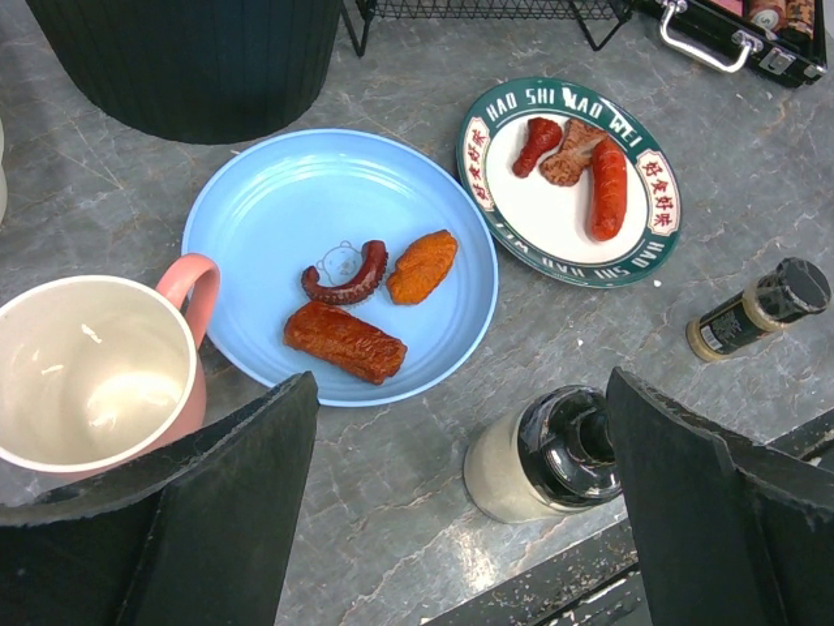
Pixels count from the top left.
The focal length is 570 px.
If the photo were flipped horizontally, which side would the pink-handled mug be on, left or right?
Right.
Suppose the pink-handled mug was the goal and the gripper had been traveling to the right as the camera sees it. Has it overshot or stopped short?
Overshot.
